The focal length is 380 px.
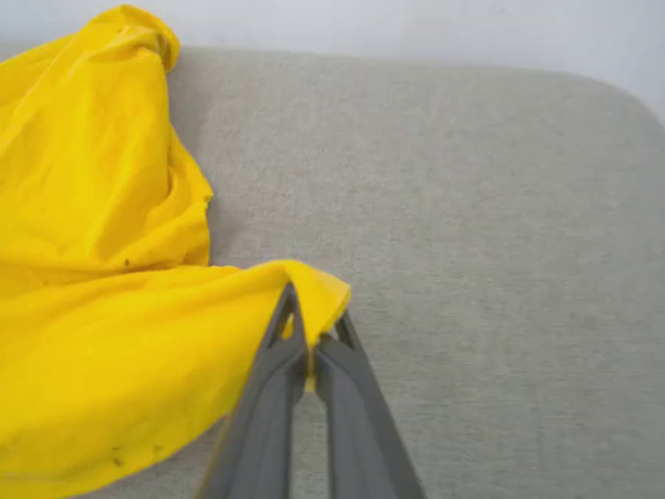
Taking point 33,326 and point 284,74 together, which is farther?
point 284,74

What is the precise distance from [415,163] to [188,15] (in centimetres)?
35.6

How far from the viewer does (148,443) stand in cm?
15.2

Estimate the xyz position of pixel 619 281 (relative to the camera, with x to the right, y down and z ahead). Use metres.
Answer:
(0.176, 0.020, 0.237)

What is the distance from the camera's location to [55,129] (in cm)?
22.8

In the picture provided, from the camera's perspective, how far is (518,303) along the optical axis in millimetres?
221

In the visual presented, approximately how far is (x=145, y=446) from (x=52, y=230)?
0.420ft

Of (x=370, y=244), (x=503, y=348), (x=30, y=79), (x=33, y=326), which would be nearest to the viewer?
(x=33, y=326)

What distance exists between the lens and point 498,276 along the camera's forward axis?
230 millimetres

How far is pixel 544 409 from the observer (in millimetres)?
190

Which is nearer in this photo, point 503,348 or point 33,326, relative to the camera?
point 33,326

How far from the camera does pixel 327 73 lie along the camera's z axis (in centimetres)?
33.5

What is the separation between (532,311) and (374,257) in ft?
0.306

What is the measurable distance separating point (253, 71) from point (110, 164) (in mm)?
168

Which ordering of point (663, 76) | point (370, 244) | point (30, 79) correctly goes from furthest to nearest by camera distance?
1. point (663, 76)
2. point (30, 79)
3. point (370, 244)

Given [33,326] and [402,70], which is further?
[402,70]

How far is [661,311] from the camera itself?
228 millimetres

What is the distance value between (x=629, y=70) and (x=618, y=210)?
0.304 meters

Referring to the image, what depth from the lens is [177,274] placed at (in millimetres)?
185

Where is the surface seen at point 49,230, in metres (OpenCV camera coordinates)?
(-0.156, -0.010, 0.198)

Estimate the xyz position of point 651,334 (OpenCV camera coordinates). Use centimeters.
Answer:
(18.1, 4.8, 21.9)

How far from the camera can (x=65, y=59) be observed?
25.4 cm

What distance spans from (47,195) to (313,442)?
8.00 inches
